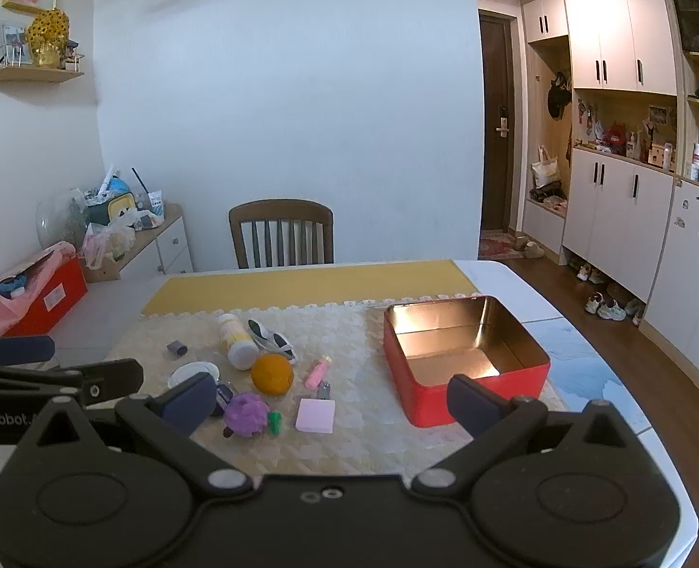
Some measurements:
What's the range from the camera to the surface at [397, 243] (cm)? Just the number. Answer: 150.3
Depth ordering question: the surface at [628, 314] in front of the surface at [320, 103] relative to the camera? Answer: nope
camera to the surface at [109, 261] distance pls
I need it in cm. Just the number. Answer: 78.0
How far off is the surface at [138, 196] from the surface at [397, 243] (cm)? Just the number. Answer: 107.9
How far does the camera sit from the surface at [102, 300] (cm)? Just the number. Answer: 68.9
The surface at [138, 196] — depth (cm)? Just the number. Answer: 116.5
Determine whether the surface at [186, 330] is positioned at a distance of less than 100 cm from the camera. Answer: yep
